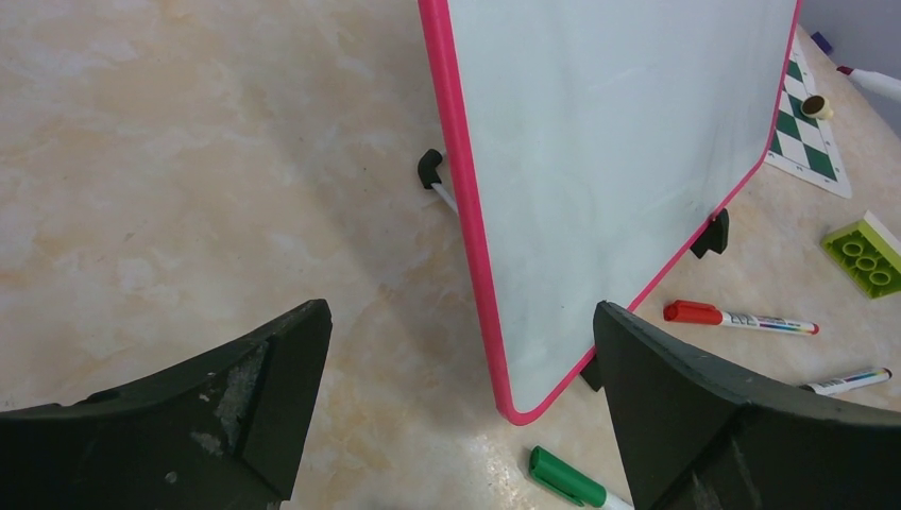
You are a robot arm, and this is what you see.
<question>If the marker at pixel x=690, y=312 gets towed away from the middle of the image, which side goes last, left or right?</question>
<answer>left</answer>
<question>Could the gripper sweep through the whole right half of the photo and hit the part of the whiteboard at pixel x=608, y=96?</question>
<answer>yes</answer>
